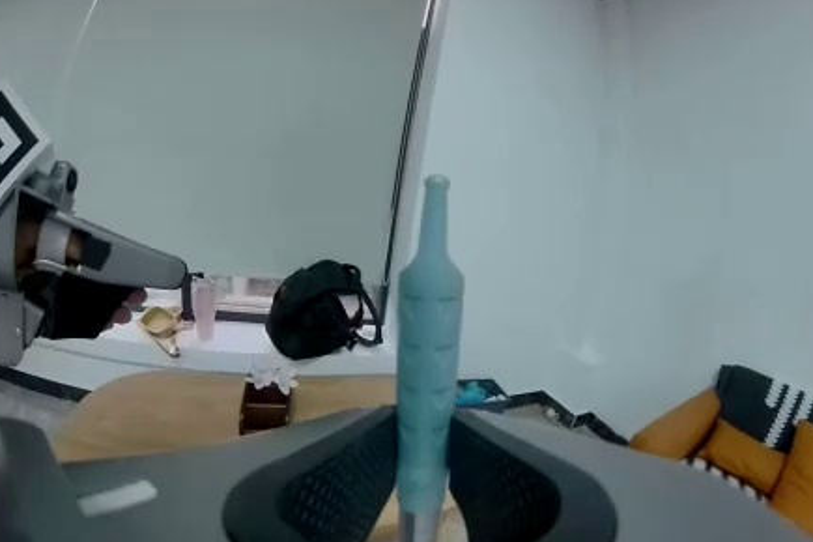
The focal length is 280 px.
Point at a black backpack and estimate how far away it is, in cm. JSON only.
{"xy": [311, 324], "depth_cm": 98.1}
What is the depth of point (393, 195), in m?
1.262
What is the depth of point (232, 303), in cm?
123.1
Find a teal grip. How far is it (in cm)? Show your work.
Pixel: (430, 283)
Edges: (399, 344), (459, 345)
Apparent size = √((459 - 399)² + (345 - 344)²) = 60 px
Real size ≈ 2.2 cm
Depth = focal length · real size / apparent size = 280 · 2.2 / 60 = 10.3 cm
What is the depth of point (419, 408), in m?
0.099
